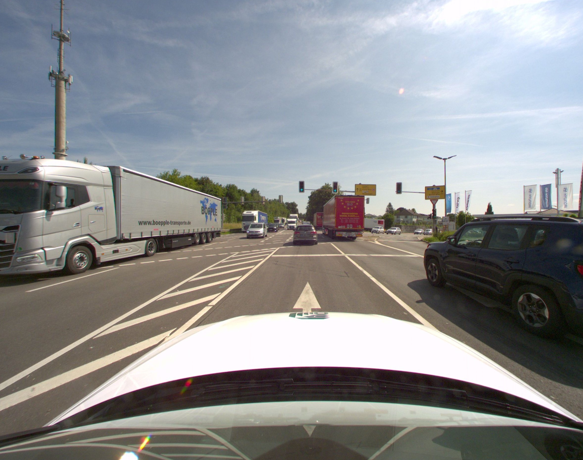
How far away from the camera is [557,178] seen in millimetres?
36880

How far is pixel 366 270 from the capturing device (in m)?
7.58

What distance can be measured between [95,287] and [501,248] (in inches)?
356

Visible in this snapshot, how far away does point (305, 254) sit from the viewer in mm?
11871

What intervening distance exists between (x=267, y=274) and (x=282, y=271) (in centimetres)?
64

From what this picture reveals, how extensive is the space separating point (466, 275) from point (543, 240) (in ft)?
5.07

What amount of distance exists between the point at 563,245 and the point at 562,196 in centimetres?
4543

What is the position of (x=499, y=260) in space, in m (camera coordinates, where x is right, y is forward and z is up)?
(3.40, 3.73, -0.49)

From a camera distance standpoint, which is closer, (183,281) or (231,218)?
(183,281)

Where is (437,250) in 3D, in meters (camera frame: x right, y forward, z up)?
(3.45, 5.47, -0.47)

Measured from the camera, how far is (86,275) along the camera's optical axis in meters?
8.41

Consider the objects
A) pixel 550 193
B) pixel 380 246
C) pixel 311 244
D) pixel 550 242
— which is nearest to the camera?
pixel 550 242

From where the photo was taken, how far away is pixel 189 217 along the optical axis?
16.7 metres

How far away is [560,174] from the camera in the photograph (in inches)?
1448

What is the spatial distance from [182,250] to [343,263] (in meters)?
11.0

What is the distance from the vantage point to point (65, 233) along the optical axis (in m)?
8.10

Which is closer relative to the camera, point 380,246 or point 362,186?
point 380,246

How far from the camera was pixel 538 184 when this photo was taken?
32.7m

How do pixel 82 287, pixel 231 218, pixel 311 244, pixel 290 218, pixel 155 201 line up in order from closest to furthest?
pixel 82 287 < pixel 155 201 < pixel 311 244 < pixel 290 218 < pixel 231 218

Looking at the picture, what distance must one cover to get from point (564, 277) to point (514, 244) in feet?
4.33

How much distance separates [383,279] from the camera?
6.45m

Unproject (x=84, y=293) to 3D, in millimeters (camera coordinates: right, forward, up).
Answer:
(-4806, 5983, -1469)

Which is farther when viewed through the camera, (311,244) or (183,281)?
(311,244)
